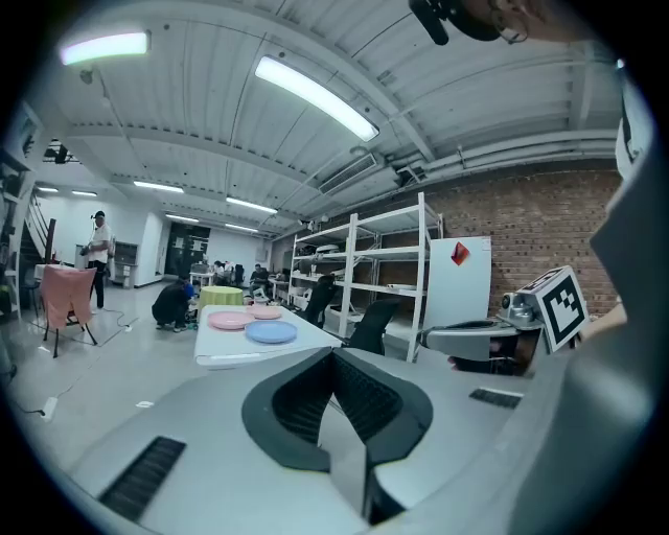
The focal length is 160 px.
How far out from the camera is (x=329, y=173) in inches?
102.88

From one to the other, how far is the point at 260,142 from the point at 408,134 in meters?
2.002

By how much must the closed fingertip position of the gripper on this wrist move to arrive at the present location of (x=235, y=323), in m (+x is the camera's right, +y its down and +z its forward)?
(-0.546, 0.258, 0.639)

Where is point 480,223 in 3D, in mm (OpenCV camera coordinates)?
(1690, -503, 1418)

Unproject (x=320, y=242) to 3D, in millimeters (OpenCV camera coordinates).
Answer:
(-338, -545, 3644)

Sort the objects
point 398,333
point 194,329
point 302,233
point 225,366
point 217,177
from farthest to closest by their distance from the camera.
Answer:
point 302,233 > point 217,177 > point 194,329 > point 398,333 > point 225,366

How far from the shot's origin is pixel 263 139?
5.920 ft

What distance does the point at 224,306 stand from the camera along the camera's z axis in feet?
3.321

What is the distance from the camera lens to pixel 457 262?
3.715 ft

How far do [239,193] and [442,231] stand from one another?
4.418m

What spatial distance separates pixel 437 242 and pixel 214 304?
265.7 centimetres

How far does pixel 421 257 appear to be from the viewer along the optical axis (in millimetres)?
1357

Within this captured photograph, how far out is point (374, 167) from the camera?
6.316 feet

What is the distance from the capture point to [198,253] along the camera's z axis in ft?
16.086

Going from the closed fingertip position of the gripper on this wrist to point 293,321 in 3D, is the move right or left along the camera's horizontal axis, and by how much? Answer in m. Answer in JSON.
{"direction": "left", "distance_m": 0.275}

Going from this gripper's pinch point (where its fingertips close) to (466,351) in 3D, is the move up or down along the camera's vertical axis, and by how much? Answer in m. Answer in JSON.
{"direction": "down", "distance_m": 0.039}

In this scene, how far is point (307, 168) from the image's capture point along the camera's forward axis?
2.506 meters

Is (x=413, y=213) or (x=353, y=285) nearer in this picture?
(x=413, y=213)

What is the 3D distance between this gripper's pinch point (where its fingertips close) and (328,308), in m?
2.300

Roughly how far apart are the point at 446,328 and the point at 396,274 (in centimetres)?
224.9

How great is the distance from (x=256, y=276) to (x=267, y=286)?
48.2cm

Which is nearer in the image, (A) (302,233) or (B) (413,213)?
(B) (413,213)

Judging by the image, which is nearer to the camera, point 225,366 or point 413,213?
point 225,366

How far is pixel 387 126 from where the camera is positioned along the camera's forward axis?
4.774 feet

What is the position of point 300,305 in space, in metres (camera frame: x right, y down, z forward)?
(-0.961, 1.105, 4.295)

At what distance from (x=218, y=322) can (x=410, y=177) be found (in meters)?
2.739

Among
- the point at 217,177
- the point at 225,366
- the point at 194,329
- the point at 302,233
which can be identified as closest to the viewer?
the point at 225,366
